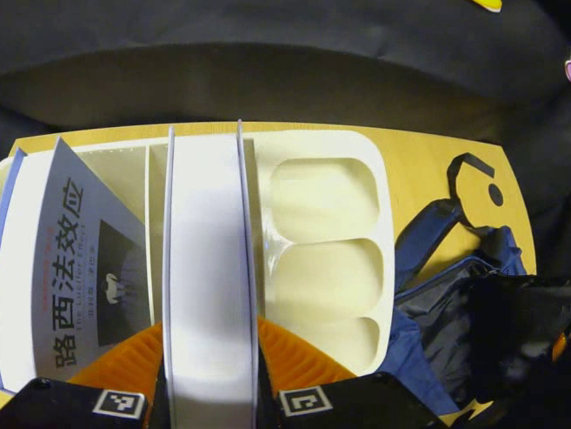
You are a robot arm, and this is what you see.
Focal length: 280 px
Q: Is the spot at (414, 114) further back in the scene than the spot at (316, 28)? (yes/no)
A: Yes
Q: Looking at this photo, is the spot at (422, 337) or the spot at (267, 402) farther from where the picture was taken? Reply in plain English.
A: It's the spot at (422, 337).
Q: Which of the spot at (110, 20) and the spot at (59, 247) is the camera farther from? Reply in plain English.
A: The spot at (110, 20).
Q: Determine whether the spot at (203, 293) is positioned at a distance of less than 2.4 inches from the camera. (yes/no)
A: No
